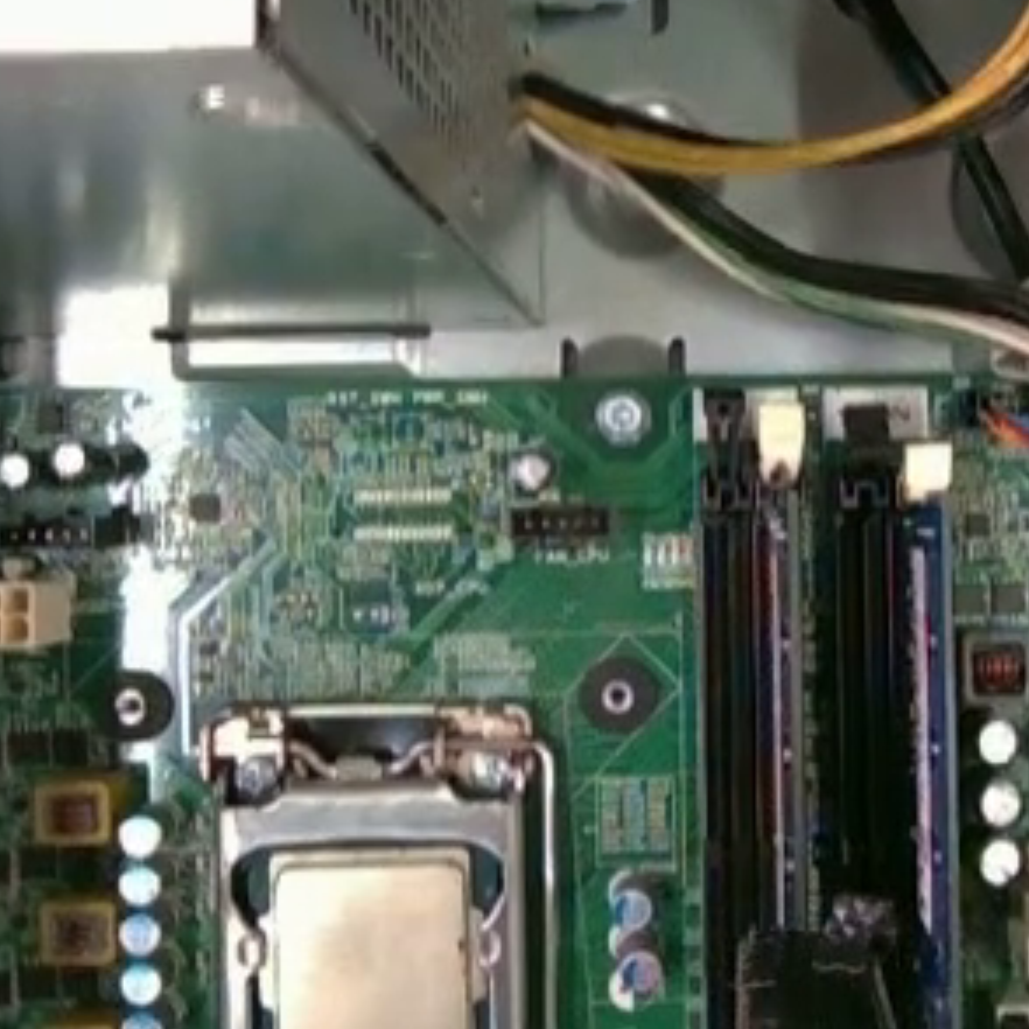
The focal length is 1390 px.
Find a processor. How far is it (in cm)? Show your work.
Position in the image: (383, 957)
Endpoints: (264, 959), (470, 959)
Size in pixels = 470 − 264 = 206 px
Physical size ≈ 3.1 cm
Distance from the camera = focal length × physical size / size in pixels = 1390 × 3.1 / 206 = 20.9 cm
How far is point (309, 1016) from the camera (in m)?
0.21
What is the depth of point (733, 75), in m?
0.23
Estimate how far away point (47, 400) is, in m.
0.21
